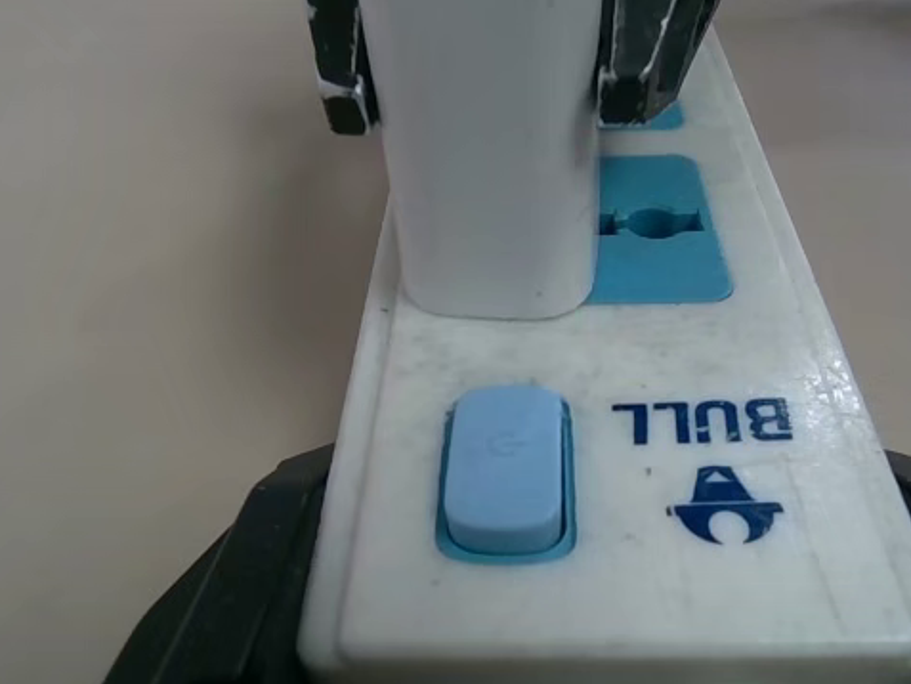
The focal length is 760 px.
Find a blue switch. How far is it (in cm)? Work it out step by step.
Position in the image: (503, 490)
Endpoints: (446, 470), (564, 473)
Size in pixels = sqrt((564 - 446)**2 + (473 - 470)**2) = 118 px
Actual size ~ 1.1 cm
Distance from the camera = focal length * actual size / size in pixels = 760 * 1.1 / 118 = 7.1 cm
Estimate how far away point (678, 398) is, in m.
0.082
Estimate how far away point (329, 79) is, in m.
0.073
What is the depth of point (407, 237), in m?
0.086
